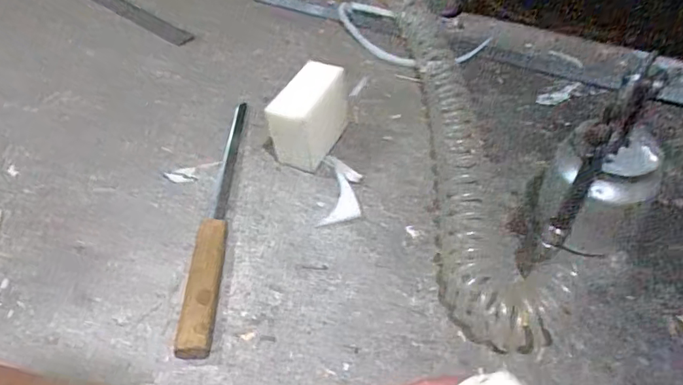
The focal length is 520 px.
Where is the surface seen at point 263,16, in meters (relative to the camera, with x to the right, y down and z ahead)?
(-0.158, -0.357, 1.056)

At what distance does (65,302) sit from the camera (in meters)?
0.557

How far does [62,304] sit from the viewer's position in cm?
55.5

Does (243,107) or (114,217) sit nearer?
(114,217)

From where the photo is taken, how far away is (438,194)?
0.637 m

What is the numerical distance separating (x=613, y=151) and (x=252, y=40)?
0.840 meters

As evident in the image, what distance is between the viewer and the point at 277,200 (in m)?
0.642

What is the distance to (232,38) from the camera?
3.740ft

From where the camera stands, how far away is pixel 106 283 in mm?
573

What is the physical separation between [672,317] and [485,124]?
33.6 centimetres

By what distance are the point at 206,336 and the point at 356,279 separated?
165 mm

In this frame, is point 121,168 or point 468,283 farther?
point 121,168

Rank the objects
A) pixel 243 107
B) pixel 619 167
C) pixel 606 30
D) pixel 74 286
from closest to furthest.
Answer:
1. pixel 619 167
2. pixel 74 286
3. pixel 243 107
4. pixel 606 30

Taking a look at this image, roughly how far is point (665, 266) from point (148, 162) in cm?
65.0

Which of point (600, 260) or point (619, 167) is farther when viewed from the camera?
point (600, 260)

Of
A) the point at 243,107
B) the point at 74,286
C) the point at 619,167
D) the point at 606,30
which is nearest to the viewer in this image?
the point at 619,167

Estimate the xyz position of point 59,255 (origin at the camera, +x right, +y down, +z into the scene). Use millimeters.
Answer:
(-325, 73, 600)

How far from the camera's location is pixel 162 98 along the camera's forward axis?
0.813 meters

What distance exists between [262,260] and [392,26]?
1.745 ft

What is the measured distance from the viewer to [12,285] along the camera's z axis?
56.9 centimetres

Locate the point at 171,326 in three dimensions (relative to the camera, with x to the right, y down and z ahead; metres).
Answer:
(-0.172, 0.135, 0.525)

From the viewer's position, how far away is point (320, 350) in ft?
1.659

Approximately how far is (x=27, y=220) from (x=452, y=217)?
0.519 meters
